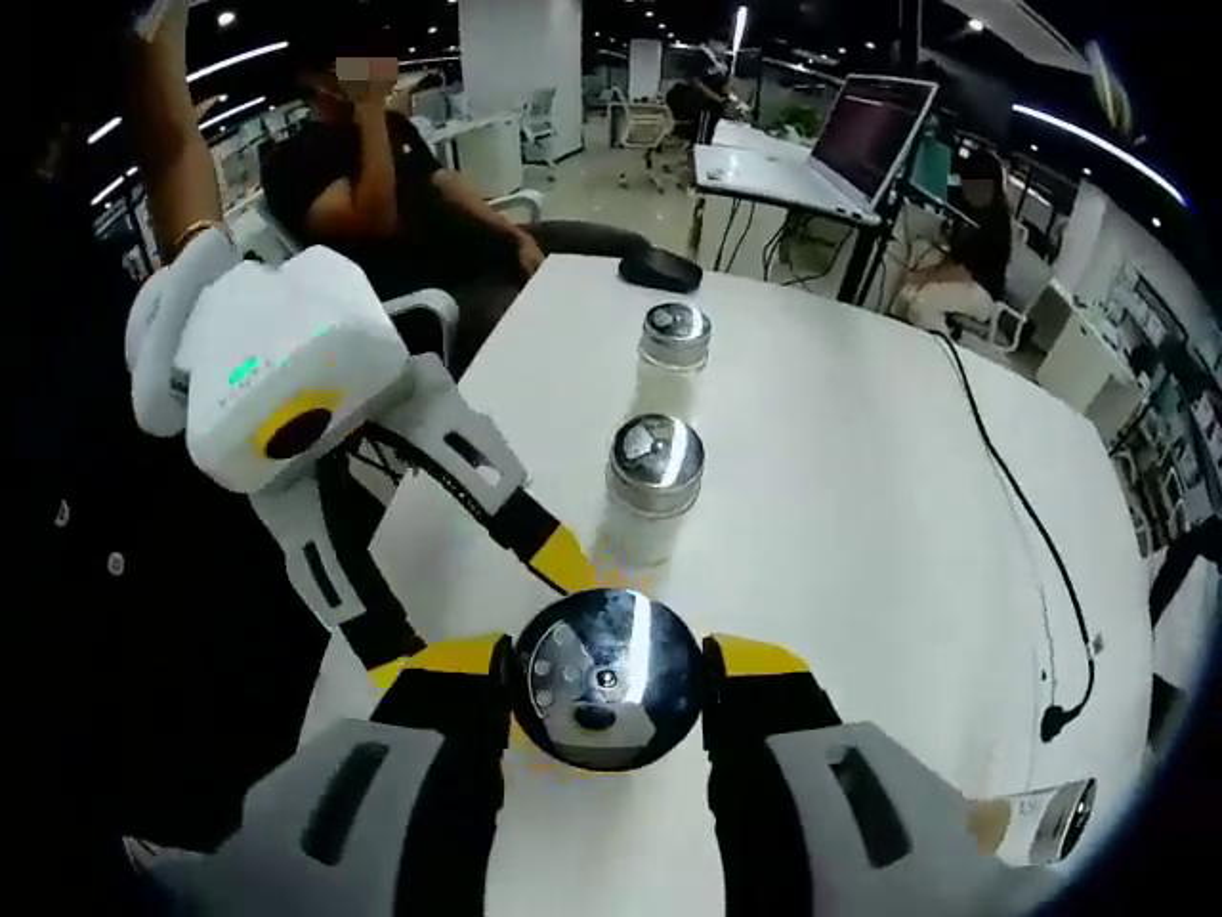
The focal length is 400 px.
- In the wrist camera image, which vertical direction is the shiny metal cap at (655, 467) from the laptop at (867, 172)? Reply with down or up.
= down
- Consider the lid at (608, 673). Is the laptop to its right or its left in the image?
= right
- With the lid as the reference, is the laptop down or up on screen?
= up
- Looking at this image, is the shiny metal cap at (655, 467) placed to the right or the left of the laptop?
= left
